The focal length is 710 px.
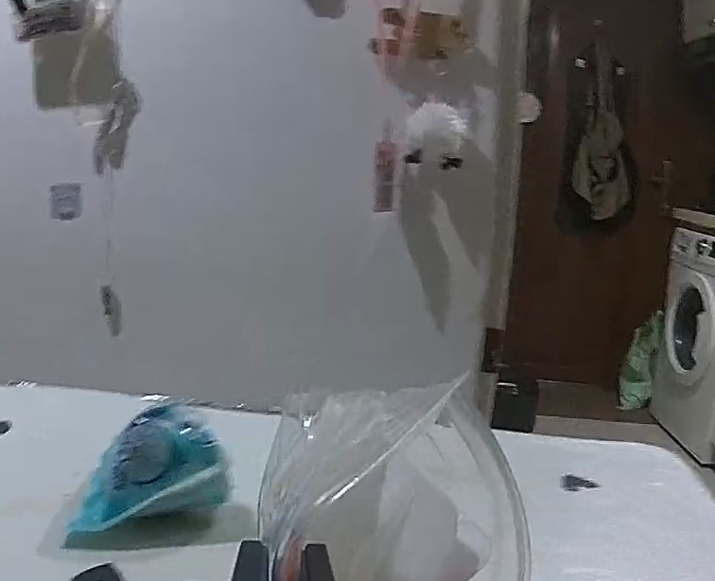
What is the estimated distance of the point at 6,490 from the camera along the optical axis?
0.381 metres

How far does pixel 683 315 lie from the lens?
2625 mm

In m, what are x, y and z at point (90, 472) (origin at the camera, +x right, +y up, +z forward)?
(-0.170, -0.114, 0.418)

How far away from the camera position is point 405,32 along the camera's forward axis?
975mm

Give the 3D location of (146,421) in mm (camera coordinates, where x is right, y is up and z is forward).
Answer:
(-114, -69, 365)

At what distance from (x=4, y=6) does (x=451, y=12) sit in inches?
28.23

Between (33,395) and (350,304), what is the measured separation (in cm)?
58.7

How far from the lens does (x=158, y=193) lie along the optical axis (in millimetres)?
1055

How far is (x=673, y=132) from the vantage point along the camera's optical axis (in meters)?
2.990

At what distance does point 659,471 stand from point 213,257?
75.8 cm

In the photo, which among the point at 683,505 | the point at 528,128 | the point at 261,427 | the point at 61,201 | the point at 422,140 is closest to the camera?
the point at 683,505

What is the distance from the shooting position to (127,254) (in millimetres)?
1074

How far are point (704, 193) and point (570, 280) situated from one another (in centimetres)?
78.5

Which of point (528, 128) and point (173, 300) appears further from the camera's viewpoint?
point (528, 128)

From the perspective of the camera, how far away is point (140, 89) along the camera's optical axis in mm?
1029

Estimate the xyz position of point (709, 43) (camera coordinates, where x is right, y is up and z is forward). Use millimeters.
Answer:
(1498, 1090, 2615)

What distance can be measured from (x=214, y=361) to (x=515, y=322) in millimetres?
2251

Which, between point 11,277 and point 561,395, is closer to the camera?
point 11,277

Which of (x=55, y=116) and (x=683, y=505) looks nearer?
(x=683, y=505)

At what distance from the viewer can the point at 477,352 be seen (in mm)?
1067

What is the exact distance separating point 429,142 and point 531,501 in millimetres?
634

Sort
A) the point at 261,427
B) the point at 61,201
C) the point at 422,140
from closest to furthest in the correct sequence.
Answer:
1. the point at 261,427
2. the point at 422,140
3. the point at 61,201

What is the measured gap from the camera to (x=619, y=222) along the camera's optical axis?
10.020 feet
